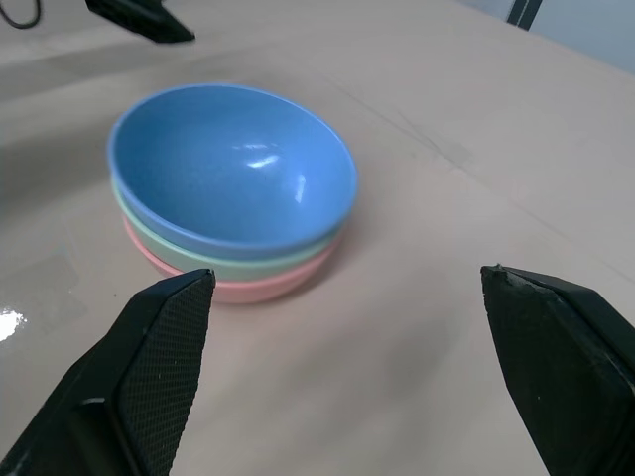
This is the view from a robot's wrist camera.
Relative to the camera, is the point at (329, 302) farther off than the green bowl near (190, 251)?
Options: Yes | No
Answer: Yes
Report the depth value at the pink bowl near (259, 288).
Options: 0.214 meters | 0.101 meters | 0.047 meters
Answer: 0.214 meters
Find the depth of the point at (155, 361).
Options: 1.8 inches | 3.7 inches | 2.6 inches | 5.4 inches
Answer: 2.6 inches
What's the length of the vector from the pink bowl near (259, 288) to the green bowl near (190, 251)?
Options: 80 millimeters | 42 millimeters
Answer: 42 millimeters
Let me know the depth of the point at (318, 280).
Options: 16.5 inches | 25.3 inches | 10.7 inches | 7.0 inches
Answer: 10.7 inches
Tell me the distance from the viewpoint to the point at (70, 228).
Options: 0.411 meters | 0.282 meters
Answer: 0.282 meters
